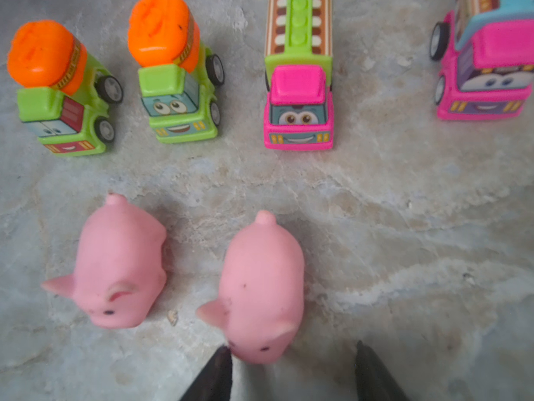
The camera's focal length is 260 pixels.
left/right + up/down from the gripper axis to the pink plastic pig at (115,284)
Answer: Left by 2.4 inches / up by 0.9 inches.
Ignoring left-right and up-down, how far ahead of the fingers along the tool axis is the pink plastic pig at (115,284)?
Answer: 0.5 inches.
